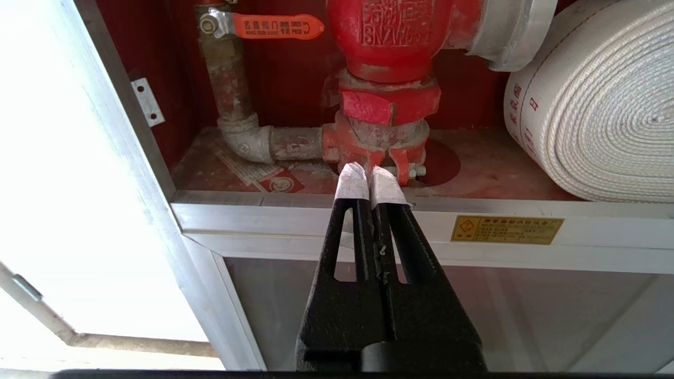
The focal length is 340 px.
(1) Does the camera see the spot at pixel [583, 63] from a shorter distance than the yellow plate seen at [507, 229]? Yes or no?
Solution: Yes
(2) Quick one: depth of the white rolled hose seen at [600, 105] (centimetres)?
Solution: 27.1 cm from the camera.
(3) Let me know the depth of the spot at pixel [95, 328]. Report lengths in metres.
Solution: It's 1.007 m away.
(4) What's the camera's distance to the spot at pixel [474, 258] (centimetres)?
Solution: Roughly 33.1 cm from the viewpoint.
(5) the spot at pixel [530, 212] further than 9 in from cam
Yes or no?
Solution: Yes
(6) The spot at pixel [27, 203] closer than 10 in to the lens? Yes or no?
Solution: No
